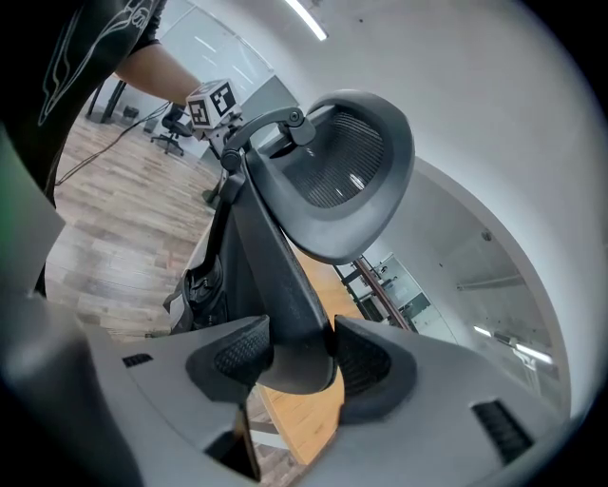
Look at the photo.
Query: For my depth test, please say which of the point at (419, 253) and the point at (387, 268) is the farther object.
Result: point at (387, 268)
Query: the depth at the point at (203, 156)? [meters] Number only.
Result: 2.40
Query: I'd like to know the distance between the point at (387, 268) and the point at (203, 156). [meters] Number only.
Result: 8.01
